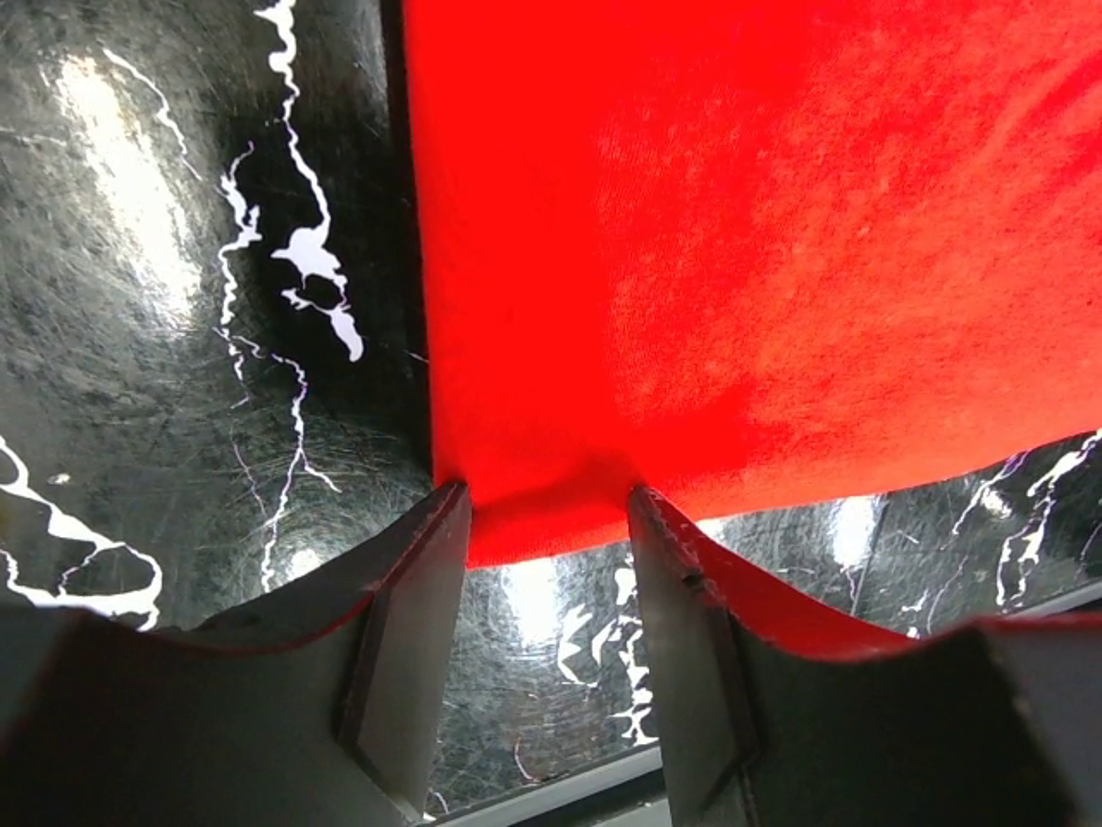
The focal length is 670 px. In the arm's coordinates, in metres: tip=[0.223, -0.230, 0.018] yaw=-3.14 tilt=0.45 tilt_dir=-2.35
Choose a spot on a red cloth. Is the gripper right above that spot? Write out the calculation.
Red cloth: pixel (763, 254)
Spot straight below the gripper: (537, 491)
Offset right in the image ≈ 0.049 m
Offset up in the image ≈ 0.051 m
Image right, in the arm's axes = (cos(yaw), sin(yaw)) = (cos(-3.14), sin(-3.14)) = (-1.000, -0.002)
Image up, in the arm's axes = (-sin(yaw), cos(yaw)) = (0.002, -1.000)
Move = offset right × image right + offset up × image up = 0.049 × (-1.000, -0.002) + 0.051 × (0.002, -1.000) = (-0.049, -0.051) m
New position = tip + move = (0.223, -0.230) + (-0.049, -0.051) = (0.174, -0.281) m
Length of the move = √((-0.049)² + (-0.051)²) = 0.071 m
Lined up (within 0.02 m)? 0.071 ≥ 0.02, so no
